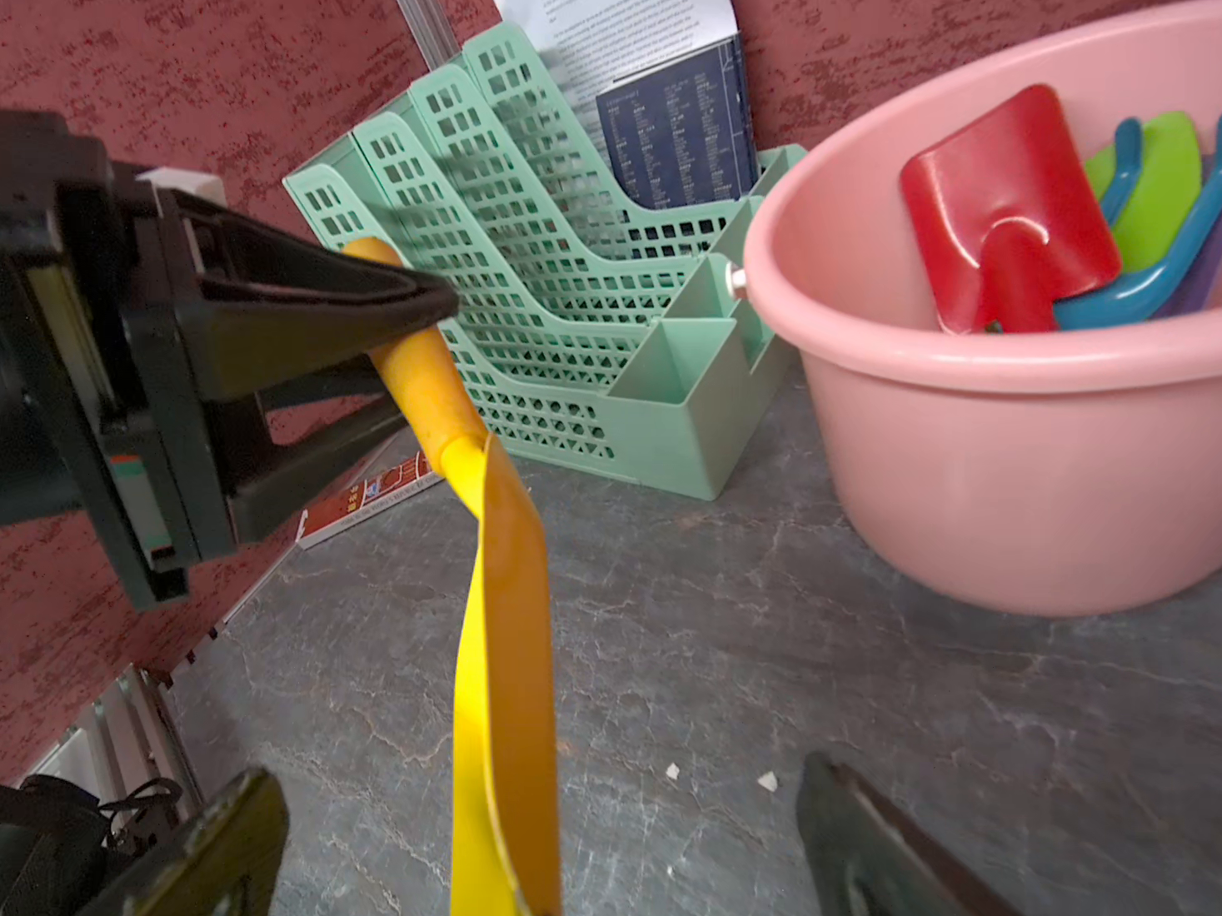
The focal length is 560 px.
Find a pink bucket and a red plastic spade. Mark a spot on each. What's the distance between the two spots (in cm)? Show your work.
Pink bucket: at (1058, 475), depth ≈ 19.8 cm
Red plastic spade: at (1008, 221), depth ≈ 27.0 cm
Offset across the image ≈ 12.2 cm
Depth offset = 27.0 − 19.8 = 7.2 cm
Straight-line distance = √(offset across the image² + depth offset²) = √(12.2² + 7.2²) = 14.2 cm
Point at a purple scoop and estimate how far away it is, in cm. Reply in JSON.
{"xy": [1191, 294], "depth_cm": 23.7}
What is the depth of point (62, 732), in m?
0.587
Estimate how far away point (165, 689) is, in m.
0.593
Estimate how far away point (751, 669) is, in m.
0.319
